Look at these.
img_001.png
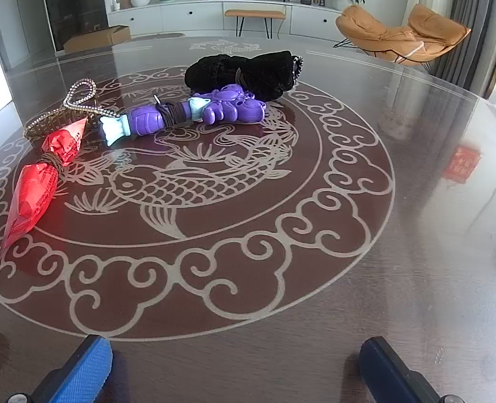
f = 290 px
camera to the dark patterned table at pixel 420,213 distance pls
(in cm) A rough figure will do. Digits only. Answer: 16
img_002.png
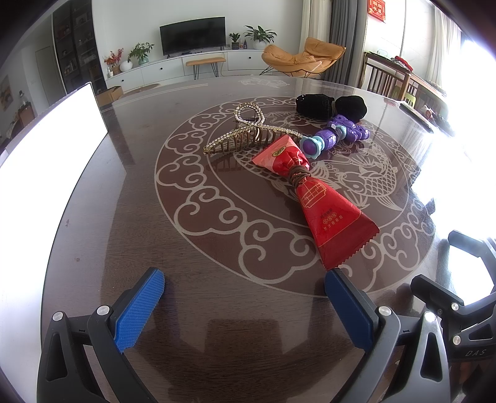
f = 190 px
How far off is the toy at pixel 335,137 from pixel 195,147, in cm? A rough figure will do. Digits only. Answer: 16
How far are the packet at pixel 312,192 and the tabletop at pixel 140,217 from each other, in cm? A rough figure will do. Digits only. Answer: 14
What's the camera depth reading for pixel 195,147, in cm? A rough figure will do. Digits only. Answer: 20
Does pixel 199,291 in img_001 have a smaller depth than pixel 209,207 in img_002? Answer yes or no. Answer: Yes
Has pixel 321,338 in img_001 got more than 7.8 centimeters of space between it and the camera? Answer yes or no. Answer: Yes
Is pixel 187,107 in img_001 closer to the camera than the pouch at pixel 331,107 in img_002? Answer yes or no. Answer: Yes
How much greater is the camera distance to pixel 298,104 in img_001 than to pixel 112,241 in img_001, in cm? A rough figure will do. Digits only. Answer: 11
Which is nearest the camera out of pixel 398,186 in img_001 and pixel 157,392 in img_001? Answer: pixel 157,392 in img_001
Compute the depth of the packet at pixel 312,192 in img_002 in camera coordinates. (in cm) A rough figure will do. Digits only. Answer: 13
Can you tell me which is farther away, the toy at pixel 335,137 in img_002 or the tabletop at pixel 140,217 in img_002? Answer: toy
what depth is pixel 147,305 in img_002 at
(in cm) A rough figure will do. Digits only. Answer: 9
